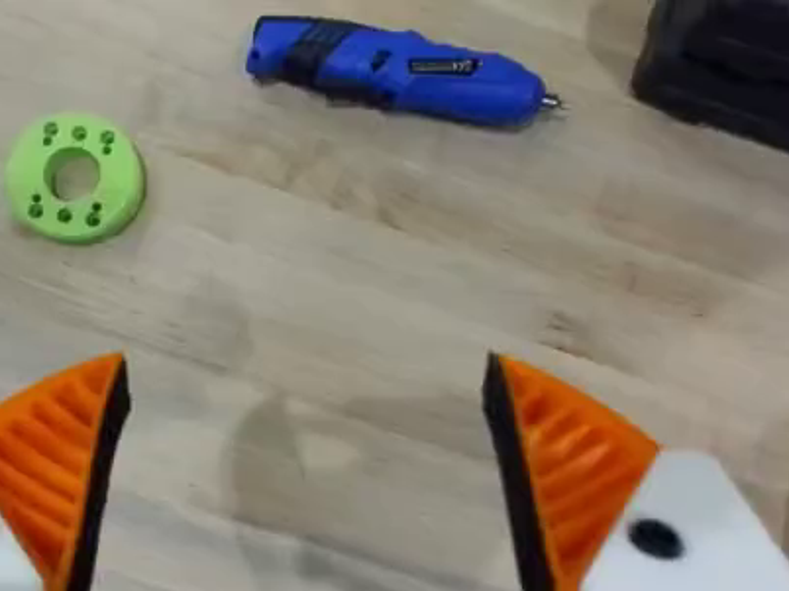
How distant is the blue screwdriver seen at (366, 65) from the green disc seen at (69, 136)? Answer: It comes to 20.6 cm.
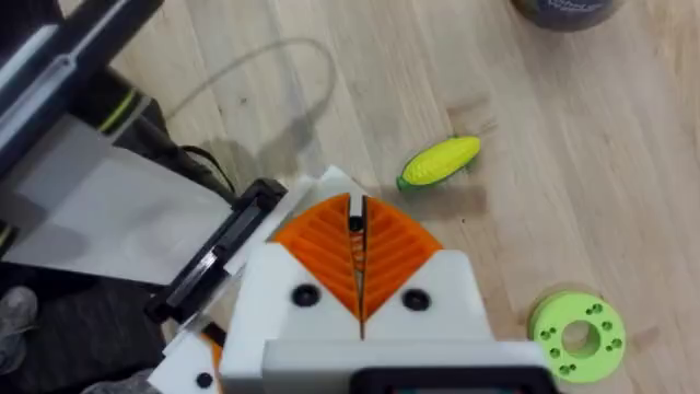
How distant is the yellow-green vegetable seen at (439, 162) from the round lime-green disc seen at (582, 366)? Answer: It comes to 24.5 cm.
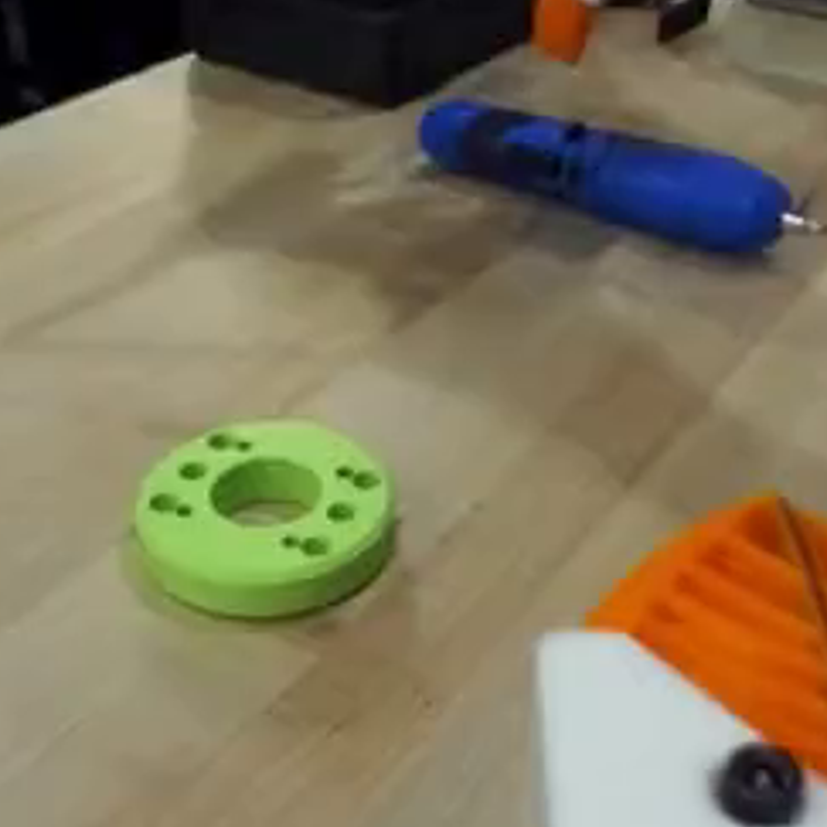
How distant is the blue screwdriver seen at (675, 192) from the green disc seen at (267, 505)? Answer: It comes to 28.2 cm.
